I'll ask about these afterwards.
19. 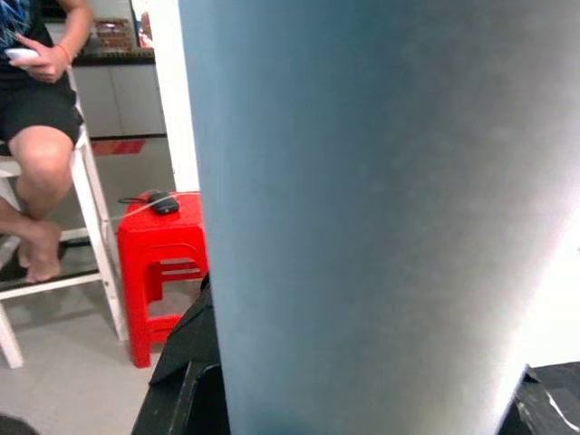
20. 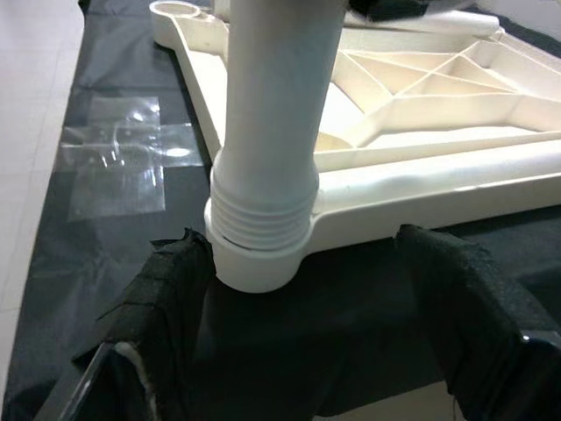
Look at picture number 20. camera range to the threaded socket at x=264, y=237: 153mm.
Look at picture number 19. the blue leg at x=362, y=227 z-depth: 43mm.
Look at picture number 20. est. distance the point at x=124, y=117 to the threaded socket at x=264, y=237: 198mm.
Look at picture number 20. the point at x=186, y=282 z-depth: 82mm.
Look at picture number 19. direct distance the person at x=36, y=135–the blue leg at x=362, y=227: 1088mm.
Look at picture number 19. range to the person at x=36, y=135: 902mm.
